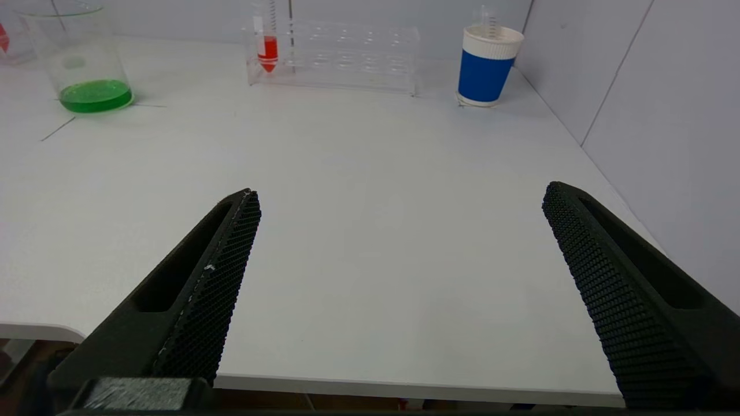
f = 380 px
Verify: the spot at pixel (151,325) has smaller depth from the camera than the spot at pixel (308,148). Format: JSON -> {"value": true}
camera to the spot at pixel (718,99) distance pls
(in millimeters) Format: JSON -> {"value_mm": 279}
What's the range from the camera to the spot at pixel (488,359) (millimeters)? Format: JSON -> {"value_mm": 231}
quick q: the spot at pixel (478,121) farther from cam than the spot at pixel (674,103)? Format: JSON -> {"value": true}
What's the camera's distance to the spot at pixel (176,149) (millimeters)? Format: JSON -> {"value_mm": 386}
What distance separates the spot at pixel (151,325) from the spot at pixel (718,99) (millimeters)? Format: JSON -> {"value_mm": 380}
